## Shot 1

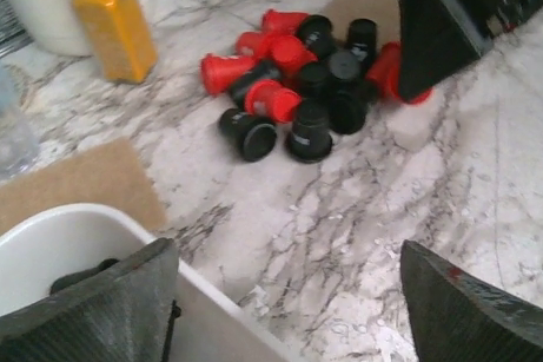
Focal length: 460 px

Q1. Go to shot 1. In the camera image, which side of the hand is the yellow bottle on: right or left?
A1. Left

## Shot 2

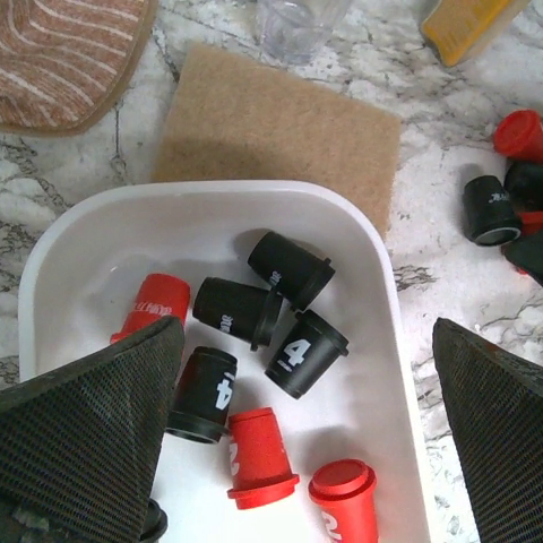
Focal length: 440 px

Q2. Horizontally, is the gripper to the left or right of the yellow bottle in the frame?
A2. Left

